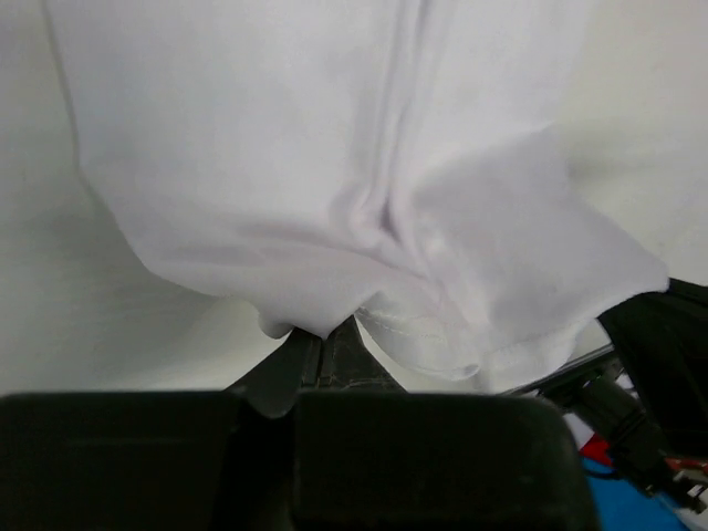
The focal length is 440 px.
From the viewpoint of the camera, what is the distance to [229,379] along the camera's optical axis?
231 mm

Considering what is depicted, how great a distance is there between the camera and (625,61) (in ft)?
0.828

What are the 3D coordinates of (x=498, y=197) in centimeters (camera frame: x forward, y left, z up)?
(22.2, -7.8, 3.7)

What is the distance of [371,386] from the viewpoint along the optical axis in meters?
0.081

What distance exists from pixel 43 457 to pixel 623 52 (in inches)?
12.37

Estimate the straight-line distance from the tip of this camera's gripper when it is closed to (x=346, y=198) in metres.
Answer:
0.070

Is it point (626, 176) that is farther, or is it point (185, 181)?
point (626, 176)

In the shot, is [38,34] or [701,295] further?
[701,295]

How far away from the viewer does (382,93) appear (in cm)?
18.0

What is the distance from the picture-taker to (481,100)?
0.688 ft

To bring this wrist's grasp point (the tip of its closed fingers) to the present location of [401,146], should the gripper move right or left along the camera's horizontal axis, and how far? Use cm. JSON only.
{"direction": "right", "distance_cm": 3.1}

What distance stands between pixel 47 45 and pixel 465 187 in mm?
178

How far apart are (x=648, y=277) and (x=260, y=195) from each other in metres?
0.167

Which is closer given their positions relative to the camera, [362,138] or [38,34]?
[38,34]

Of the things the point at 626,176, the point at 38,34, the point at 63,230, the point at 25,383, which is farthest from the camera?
the point at 626,176

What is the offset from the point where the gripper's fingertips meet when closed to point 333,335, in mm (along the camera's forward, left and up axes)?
(-35, -2, -1)

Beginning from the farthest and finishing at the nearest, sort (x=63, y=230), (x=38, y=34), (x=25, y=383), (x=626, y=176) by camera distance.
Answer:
(x=626, y=176), (x=25, y=383), (x=63, y=230), (x=38, y=34)

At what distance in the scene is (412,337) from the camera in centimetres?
16.0

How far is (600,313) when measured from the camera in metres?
0.187

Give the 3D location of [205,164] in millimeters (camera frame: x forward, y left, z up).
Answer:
(160, 52, 39)

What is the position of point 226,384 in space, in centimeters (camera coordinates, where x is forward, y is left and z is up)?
(23.1, 6.4, -6.1)

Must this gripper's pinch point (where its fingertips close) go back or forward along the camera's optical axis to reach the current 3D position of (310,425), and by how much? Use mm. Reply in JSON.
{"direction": "back", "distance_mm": 115}

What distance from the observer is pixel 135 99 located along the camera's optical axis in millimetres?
138

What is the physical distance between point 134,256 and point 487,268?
15.3 cm

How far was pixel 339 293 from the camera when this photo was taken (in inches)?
5.33

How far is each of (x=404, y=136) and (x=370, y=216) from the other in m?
0.040

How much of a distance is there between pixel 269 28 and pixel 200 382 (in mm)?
165
